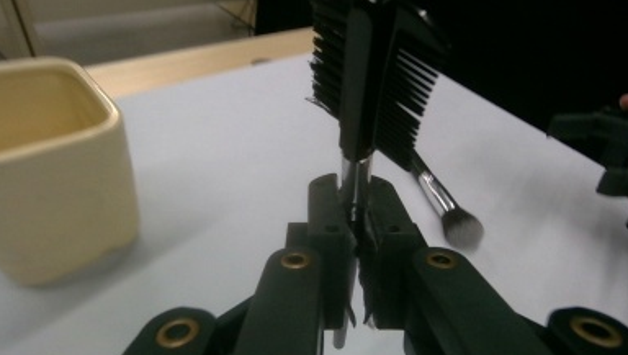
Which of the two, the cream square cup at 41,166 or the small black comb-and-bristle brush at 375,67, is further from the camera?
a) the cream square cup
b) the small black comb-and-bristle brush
a)
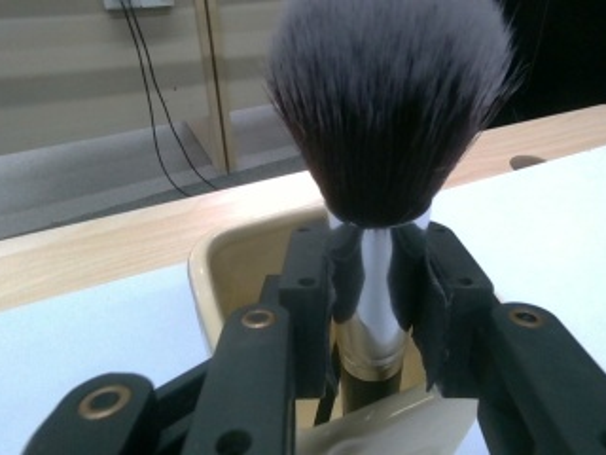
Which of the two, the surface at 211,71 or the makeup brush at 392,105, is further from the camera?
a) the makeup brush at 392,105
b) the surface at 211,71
b)
